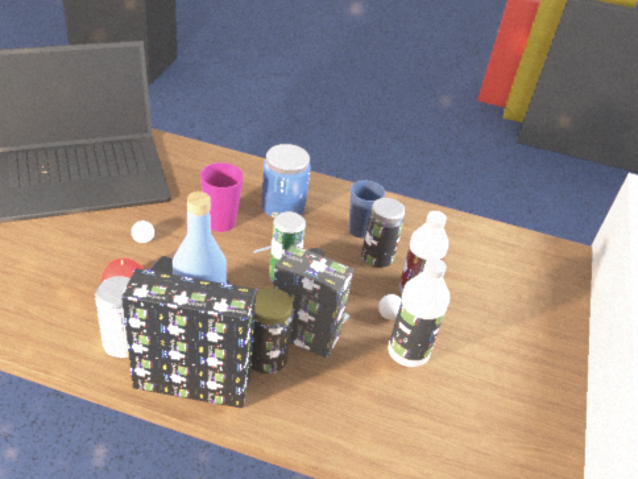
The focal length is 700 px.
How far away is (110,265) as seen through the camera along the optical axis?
1145 millimetres

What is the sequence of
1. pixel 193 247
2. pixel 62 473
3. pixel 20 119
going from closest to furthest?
1. pixel 193 247
2. pixel 20 119
3. pixel 62 473

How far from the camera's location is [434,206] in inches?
57.63

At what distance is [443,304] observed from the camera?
105.4 centimetres

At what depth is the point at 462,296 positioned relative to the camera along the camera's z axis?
1.273 metres

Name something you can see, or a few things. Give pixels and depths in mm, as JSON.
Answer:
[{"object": "box", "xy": [314, 297], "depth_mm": 1057}, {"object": "bottle", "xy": [425, 247], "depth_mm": 1174}, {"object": "cup", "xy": [361, 206], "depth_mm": 1304}]

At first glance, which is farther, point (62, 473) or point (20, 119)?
point (62, 473)

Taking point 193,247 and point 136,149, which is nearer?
point 193,247

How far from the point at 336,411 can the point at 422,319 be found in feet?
0.622

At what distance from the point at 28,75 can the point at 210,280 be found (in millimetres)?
692

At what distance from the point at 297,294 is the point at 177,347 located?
0.206m

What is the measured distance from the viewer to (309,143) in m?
2.822

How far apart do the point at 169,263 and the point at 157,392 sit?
277 millimetres

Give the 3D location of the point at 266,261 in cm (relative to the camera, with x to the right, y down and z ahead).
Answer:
(-9.6, 4.2, 128.4)

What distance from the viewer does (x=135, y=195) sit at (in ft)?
4.478

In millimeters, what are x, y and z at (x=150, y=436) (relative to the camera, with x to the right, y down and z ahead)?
(-428, 500, 1749)

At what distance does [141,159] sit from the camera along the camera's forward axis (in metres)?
1.455

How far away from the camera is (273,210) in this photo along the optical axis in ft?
4.462
